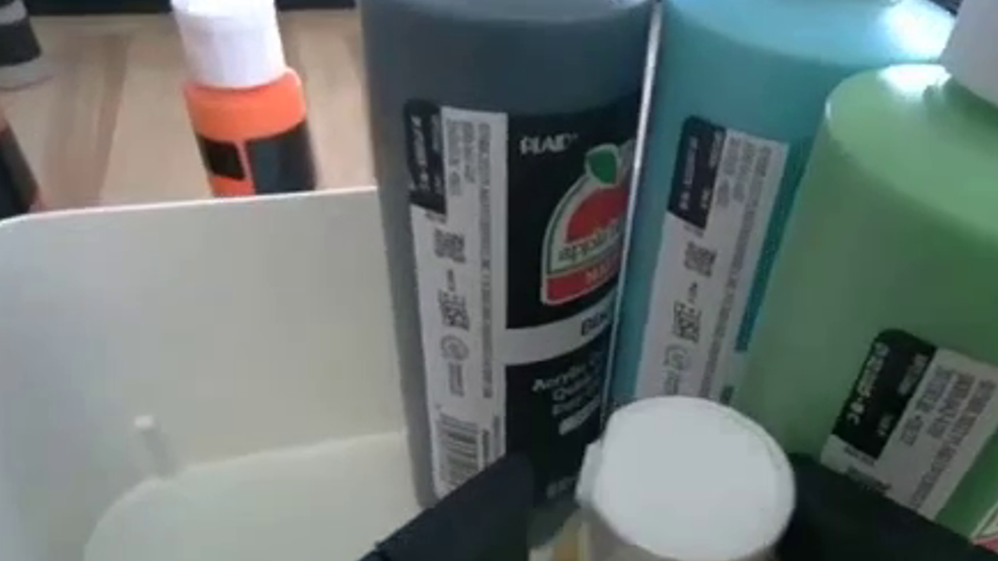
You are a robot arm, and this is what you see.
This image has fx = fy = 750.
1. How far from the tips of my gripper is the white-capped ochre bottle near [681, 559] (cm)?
2.4
